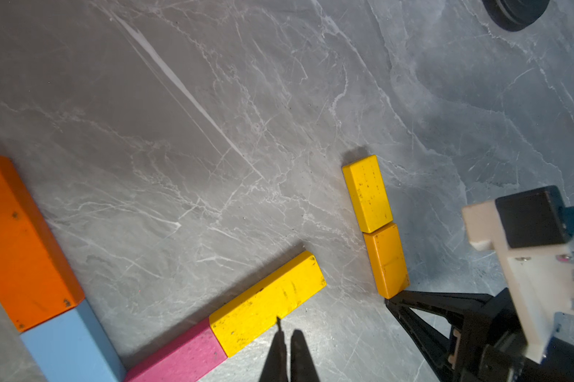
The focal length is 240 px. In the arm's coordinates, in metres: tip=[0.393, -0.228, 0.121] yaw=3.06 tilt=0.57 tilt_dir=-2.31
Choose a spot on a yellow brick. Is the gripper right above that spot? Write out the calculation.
Yellow brick: pixel (277, 295)
Going straight down, the gripper lands at: (242, 271)
Offset right in the picture ≈ 0.024 m
Offset up in the picture ≈ -0.016 m
Picture right, in the arm's axes = (cos(yaw), sin(yaw)) = (cos(3.06), sin(3.06)) = (-0.997, 0.082)
Picture up, in the arm's axes = (-sin(yaw), cos(yaw)) = (-0.082, -0.997)
Move = offset right × picture right + offset up × picture up = 0.024 × (-0.997, 0.082) + (-0.016) × (-0.082, -0.997) = (-0.023, 0.018) m
Target = tip + move = (0.393, -0.228) + (-0.023, 0.018) = (0.370, -0.210) m
Length of the move = √((-0.023)² + 0.018²) = 0.029 m
Lined up (within 0.02 m)? 0.029 ≥ 0.02, so no
